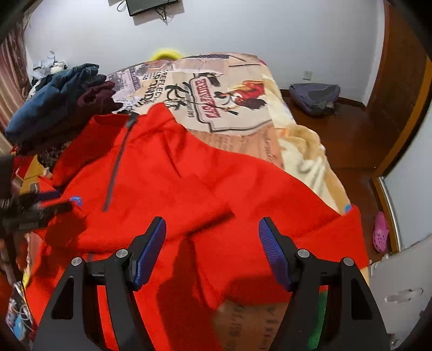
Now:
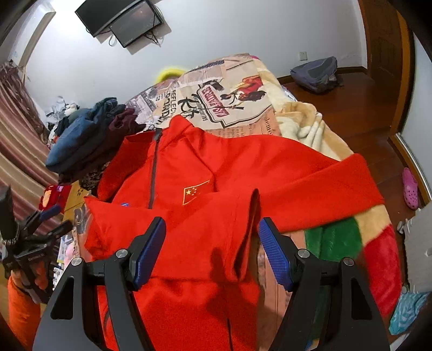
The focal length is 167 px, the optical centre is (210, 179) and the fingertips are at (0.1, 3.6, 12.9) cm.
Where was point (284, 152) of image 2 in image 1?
[284, 191]
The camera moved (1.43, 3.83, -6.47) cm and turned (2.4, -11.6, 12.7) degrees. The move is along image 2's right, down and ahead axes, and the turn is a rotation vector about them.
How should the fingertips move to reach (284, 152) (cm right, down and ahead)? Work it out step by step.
Same point in image 1: (284, 191)
Lens distortion: small
Without the rotation = (284, 191) rotated by (-2.4, 11.6, -12.7) degrees = (331, 177)
Disparity in x = 331 - 284 = 47 px
Pixels from centre = 331 - 210 = 121 px
Depth = (focal length × move right - pixels from centre × move ahead) / disparity = (167 × 1.43 - 121 × (-6.47)) / 47 = (238.81 - (-782.87)) / 47 = 1021.68 / 47 = 21.7 cm
Right of the camera ≈ 10.6 cm
Down from the camera ≈ -3.8 cm
From the fingertips = (right, down, depth) - fingertips = (10.6, -3.8, 21.7) - (0.1, 3.6, 12.9) = (10.5, -7.4, 8.8) cm
Is that point where the fingertips would close? no
